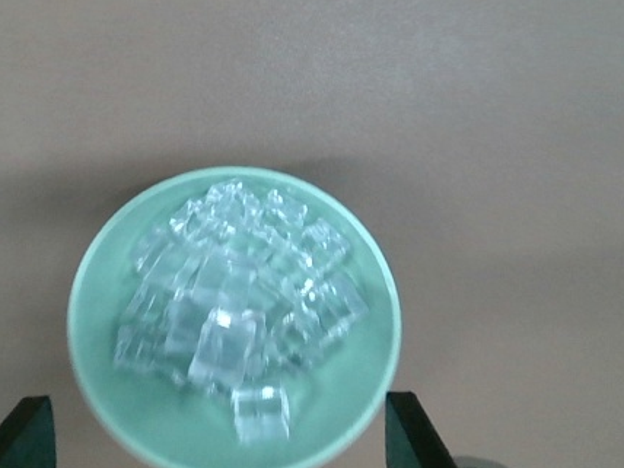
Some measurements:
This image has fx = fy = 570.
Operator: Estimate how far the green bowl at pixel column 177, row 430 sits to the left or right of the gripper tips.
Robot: left: 2.3 cm
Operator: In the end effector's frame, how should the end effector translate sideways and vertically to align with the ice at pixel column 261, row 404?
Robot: right: 1.4 cm, then down: 4.1 cm
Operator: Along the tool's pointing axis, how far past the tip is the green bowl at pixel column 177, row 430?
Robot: approx. 7.6 cm
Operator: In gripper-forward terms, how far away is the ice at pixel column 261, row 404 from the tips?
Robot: approx. 8.1 cm
